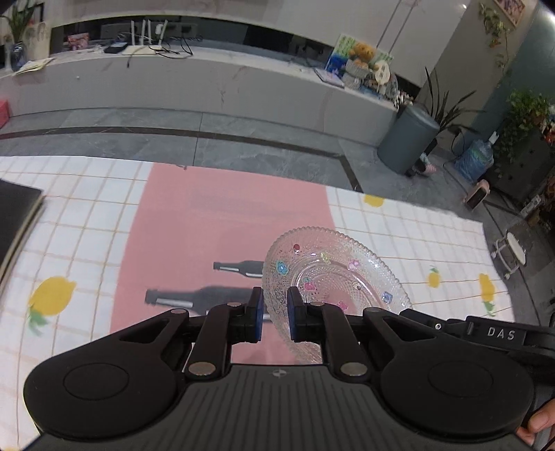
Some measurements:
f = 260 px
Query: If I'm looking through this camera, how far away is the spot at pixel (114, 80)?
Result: 94.0 cm
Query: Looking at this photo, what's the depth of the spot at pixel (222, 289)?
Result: 28.4 cm
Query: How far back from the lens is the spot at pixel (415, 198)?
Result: 133.2 cm
